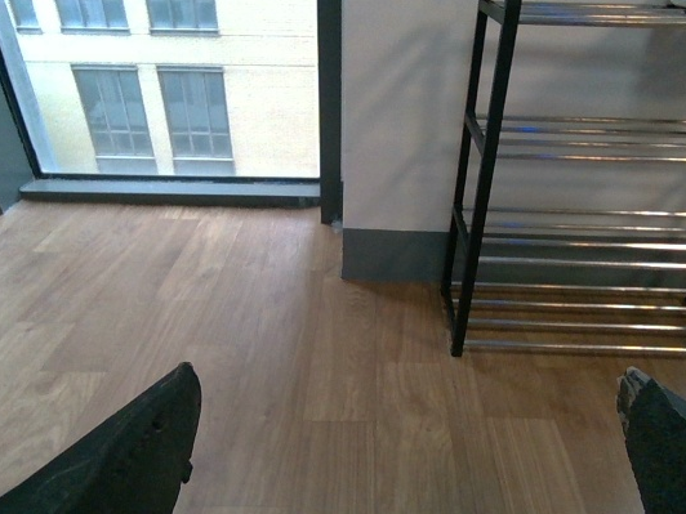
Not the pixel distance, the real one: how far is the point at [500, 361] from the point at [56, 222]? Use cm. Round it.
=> approx 106 cm
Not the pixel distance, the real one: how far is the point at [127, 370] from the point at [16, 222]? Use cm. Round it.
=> approx 67 cm
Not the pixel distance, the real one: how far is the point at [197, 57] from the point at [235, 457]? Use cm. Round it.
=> approx 102 cm
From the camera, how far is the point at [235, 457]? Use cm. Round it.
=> 67 cm, roughly.
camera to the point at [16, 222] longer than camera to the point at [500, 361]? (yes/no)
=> yes
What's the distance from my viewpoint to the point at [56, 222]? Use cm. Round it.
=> The point at [56, 222] sits about 124 cm away.
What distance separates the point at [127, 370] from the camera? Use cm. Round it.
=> 81 cm or so.
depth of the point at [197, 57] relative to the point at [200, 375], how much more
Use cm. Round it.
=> Depth difference is 52 cm.
